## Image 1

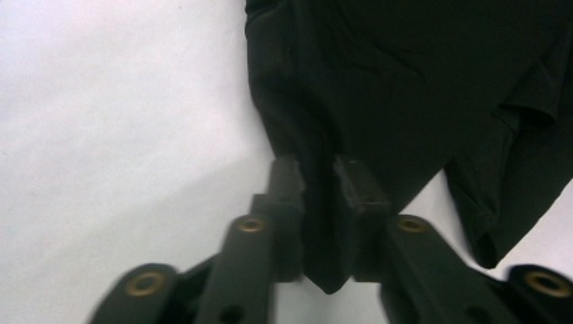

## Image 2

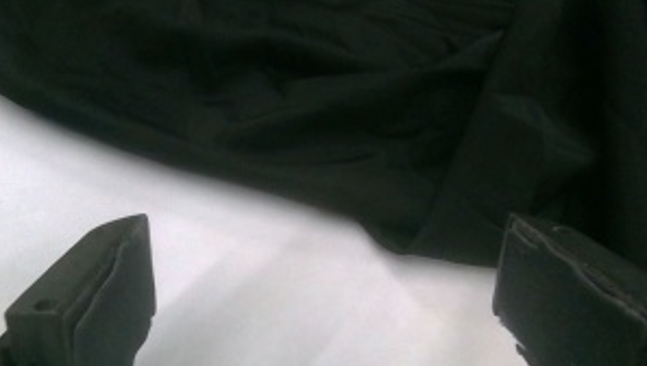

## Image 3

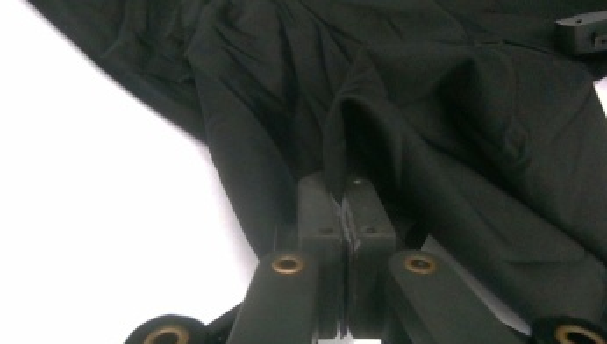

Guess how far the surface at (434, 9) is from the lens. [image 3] 23.1 centimetres
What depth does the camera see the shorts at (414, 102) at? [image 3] 19.4 centimetres
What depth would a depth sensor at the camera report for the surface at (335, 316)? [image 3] 7.9 centimetres
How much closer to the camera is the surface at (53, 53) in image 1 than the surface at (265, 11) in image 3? 9.4 centimetres
